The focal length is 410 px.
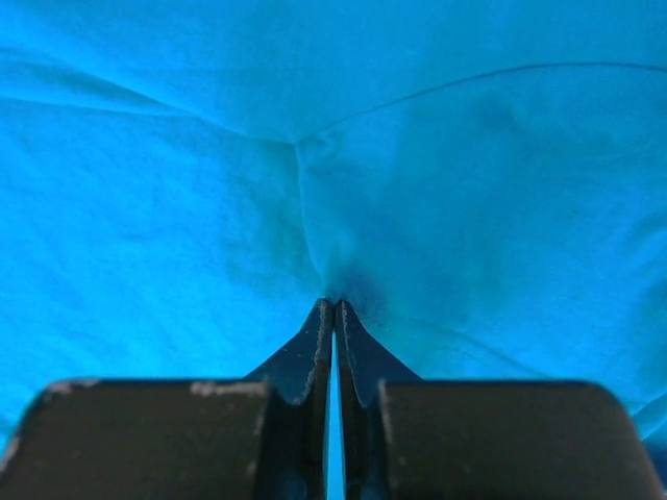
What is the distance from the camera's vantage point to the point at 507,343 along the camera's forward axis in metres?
0.169

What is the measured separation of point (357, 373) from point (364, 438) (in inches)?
1.27

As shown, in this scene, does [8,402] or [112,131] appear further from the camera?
[8,402]

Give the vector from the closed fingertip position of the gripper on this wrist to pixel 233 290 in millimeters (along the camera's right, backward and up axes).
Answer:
(-39, -10, 5)

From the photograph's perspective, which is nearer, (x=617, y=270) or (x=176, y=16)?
(x=176, y=16)

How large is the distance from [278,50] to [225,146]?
35 mm

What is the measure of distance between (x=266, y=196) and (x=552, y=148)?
9.7 centimetres

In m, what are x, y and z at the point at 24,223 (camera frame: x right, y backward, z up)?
(-0.113, -0.145, 0.011)

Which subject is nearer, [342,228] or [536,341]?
[342,228]

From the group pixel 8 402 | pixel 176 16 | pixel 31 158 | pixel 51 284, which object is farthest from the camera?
pixel 8 402

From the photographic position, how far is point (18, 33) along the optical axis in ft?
0.380

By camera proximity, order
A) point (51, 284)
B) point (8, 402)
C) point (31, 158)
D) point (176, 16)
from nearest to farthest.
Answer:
point (176, 16) → point (31, 158) → point (51, 284) → point (8, 402)

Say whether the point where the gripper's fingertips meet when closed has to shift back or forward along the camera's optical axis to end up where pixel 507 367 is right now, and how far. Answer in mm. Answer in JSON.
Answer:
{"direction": "forward", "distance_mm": 26}

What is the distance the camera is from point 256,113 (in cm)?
12.7

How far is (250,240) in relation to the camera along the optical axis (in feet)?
0.492

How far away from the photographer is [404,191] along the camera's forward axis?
139 mm

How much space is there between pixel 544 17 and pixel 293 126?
0.260ft

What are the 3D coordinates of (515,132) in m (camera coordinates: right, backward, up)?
(0.057, -0.130, 0.039)

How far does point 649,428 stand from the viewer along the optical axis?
187 mm

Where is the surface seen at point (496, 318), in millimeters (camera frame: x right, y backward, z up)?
(64, -164, -26)

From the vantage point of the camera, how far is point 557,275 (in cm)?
15.4

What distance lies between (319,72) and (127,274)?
4.05 inches

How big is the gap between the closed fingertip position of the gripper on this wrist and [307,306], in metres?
0.018

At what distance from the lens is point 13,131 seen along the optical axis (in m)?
0.131

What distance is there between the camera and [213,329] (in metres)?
0.168

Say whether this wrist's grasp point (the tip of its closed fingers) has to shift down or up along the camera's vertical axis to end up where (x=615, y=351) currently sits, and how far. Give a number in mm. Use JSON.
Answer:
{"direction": "down", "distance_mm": 21}

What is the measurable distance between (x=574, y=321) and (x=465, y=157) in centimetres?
8.5
